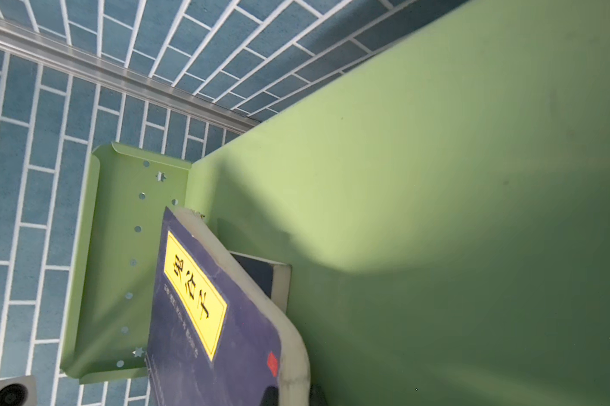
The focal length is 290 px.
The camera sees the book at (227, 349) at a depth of 5 inches.
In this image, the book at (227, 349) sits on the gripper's left.
